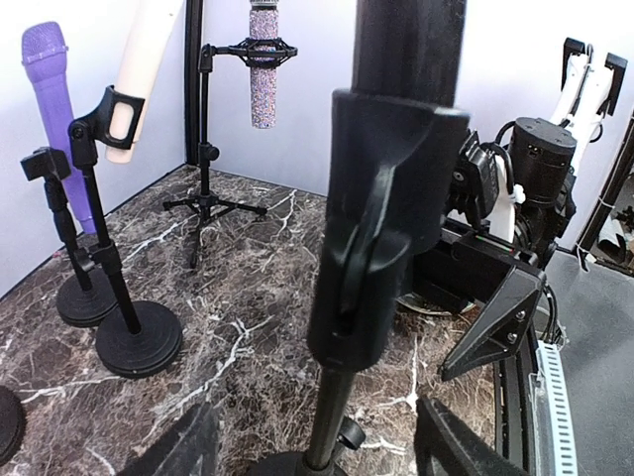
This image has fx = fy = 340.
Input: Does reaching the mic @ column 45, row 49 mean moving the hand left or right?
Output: left
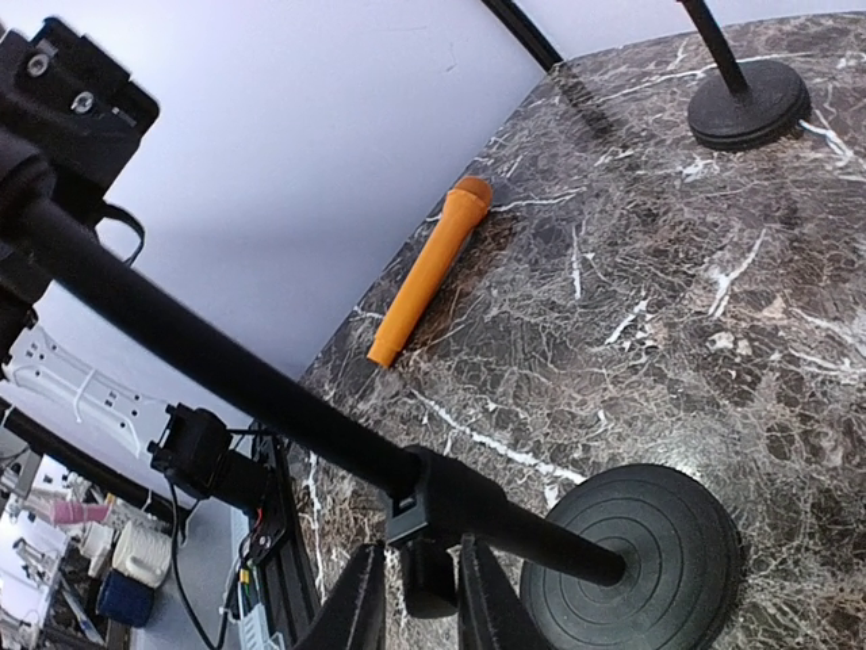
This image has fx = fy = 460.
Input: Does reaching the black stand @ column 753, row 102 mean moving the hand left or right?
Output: right
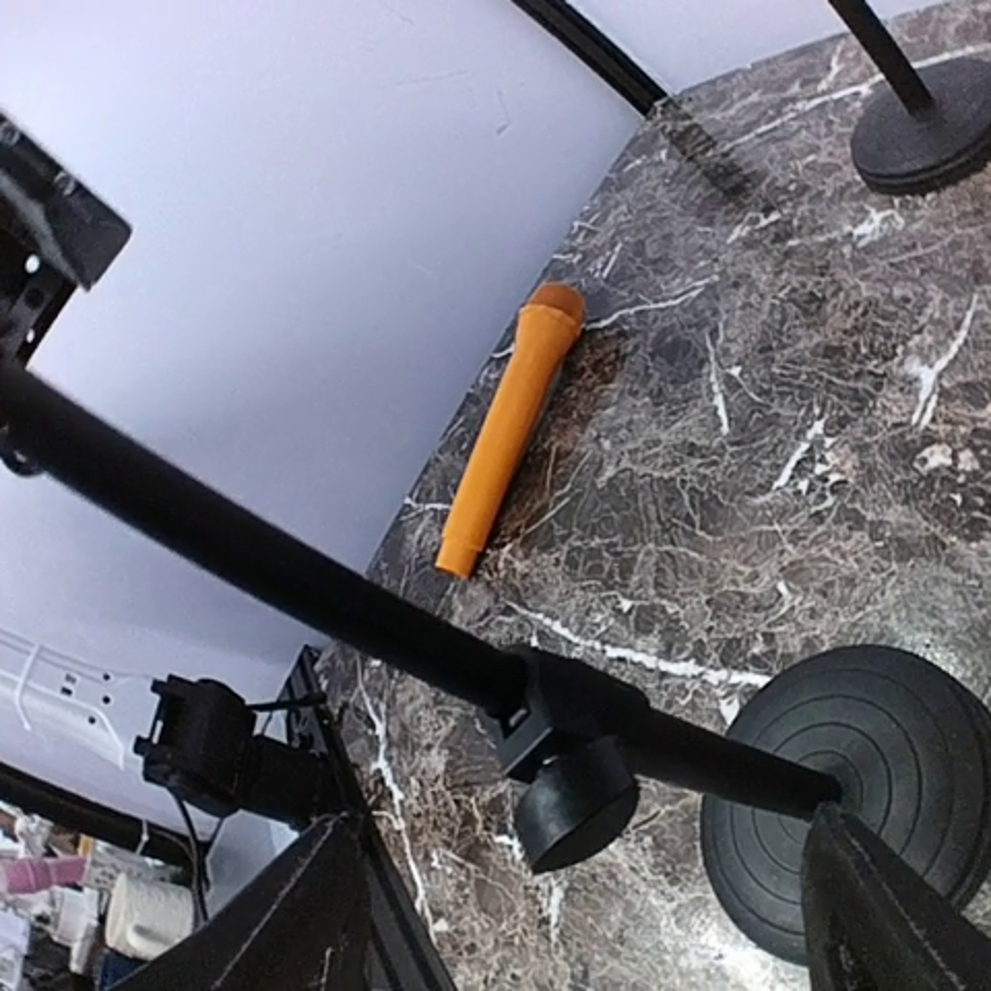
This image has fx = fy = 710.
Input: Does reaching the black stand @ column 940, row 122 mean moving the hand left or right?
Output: right
